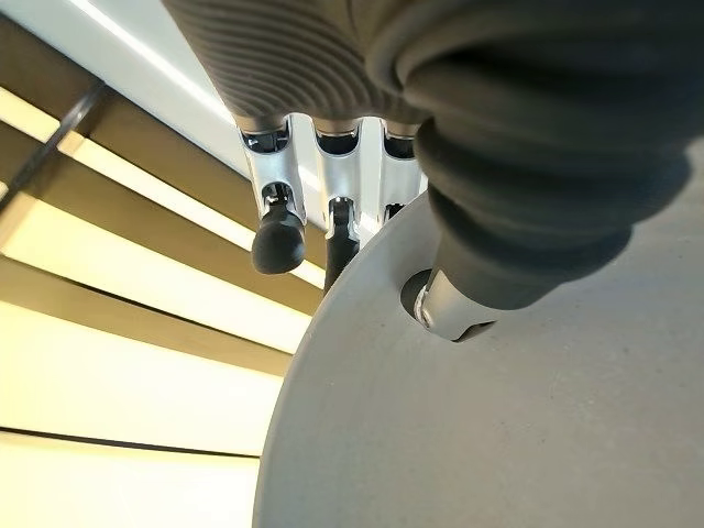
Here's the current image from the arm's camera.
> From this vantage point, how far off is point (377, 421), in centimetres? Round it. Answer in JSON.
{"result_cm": 10}
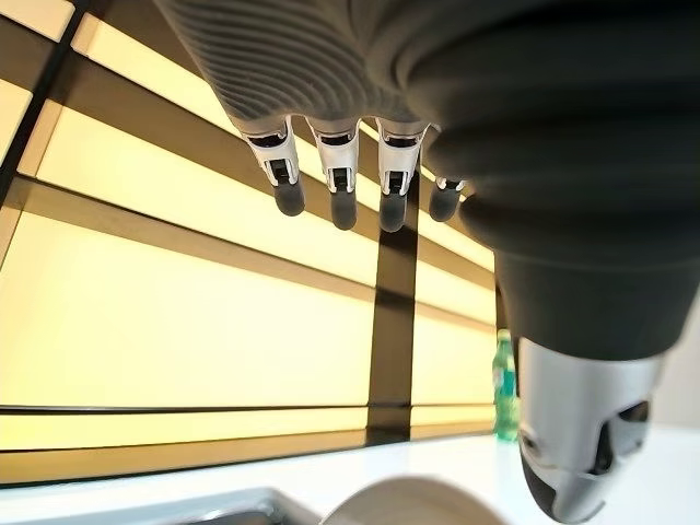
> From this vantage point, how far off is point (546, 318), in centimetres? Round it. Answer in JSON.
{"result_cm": 7}
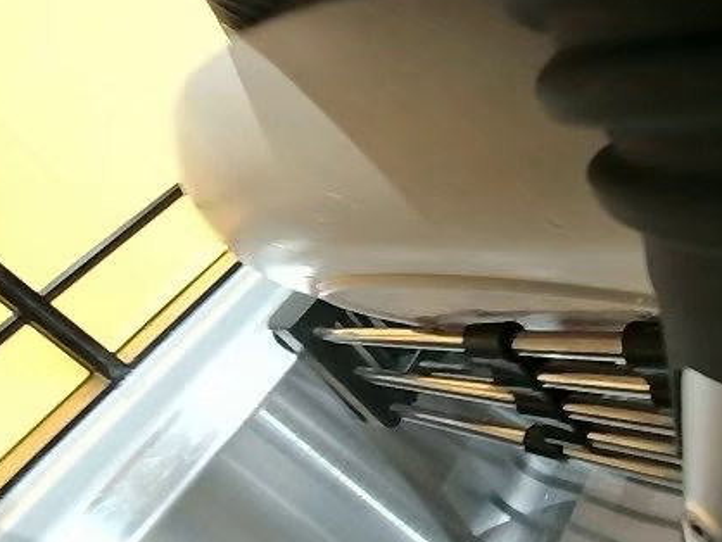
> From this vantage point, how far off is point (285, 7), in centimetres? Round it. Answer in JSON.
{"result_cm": 10}
